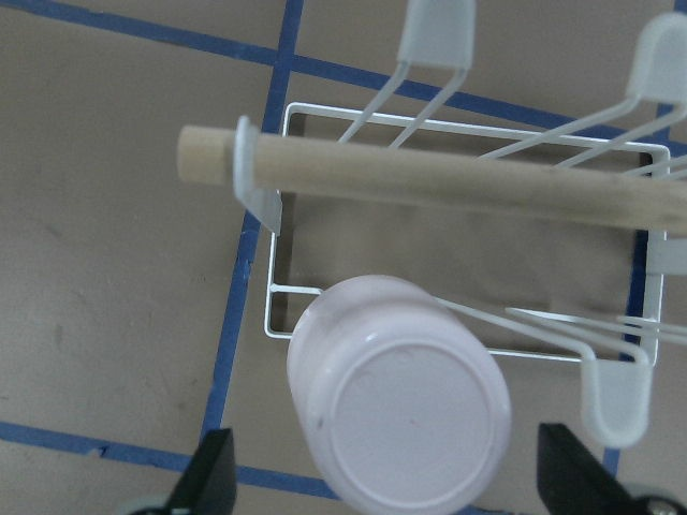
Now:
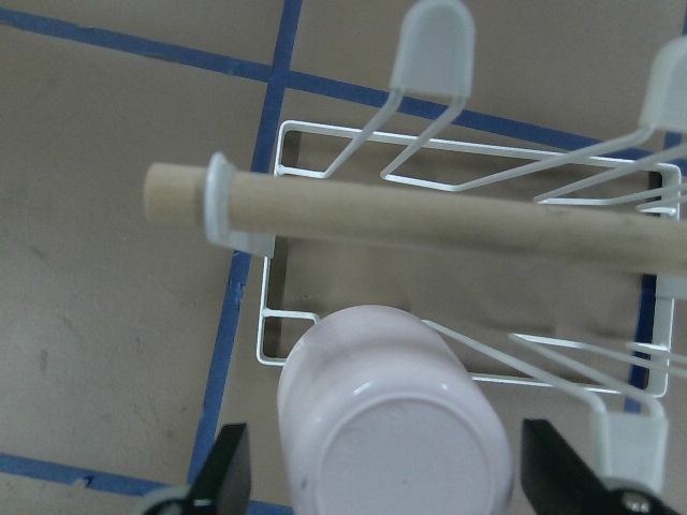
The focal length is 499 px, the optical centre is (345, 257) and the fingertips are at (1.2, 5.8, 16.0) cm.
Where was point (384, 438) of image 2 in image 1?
[393, 381]
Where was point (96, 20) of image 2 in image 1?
[106, 6]
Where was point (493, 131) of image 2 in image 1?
[489, 114]
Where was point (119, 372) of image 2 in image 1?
[132, 346]
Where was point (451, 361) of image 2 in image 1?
[453, 315]
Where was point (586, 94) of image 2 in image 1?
[579, 78]
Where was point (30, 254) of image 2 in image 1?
[45, 233]
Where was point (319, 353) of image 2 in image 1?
[330, 311]
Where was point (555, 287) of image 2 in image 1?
[549, 263]
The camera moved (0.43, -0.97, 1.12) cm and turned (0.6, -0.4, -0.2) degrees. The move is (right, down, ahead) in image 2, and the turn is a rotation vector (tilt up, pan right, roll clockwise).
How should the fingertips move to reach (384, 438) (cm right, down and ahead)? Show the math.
Same point in image 1: (393, 381)
Lens distortion: small
With the camera's turn undone = (393, 381) rotated by (-0.6, 0.4, 0.2) degrees = (396, 387)
Shift in y = 387 - 438 = -51 px
Pixels from centre = 387 - 257 = 130 px
Depth = (focal length · move down - pixels from centre · move ahead) / shift = (499 · (-0.97) - 130 · 1.12) / (-51) = (-484.03 - 145.6) / (-51) = -629.63 / (-51) = 12.3 cm
Right of the camera = (x - centre x) · depth / focal length = (384 - 345) · 12.3 / 499 = 1.0 cm
Down from the camera = (y - centre y) · depth / focal length = (438 - 257) · 12.3 / 499 = 4.5 cm
From the fingertips = (right, down, depth) - fingertips = (1.0, 4.5, 12.3) - (1.2, 5.8, 16.0) = (-0.2, -1.3, -3.7) cm
Is that point where the fingertips would close? maybe
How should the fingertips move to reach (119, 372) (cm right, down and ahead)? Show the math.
Same point in image 1: (132, 346)
Lens distortion: small
With the camera's turn undone = (132, 346) rotated by (-0.6, 0.4, 0.2) degrees = (135, 350)
Shift in y = 350 - 372 = -22 px
Pixels from centre = 350 - 257 = 93 px
Depth = (focal length · move down - pixels from centre · move ahead) / shift = (499 · (-0.97) - 93 · 1.12) / (-22) = (-484.03 - 104.16) / (-22) = -588.19 / (-22) = 26.7 cm
Right of the camera = (x - centre x) · depth / focal length = (119 - 345) · 26.7 / 499 = -12.1 cm
Down from the camera = (y - centre y) · depth / focal length = (372 - 257) · 26.7 / 499 = 6.2 cm
From the fingertips = (right, down, depth) - fingertips = (-12.1, 6.2, 26.7) - (1.2, 5.8, 16.0) = (-13.3, 0.4, 10.7) cm
Is that point where the fingertips would close? no
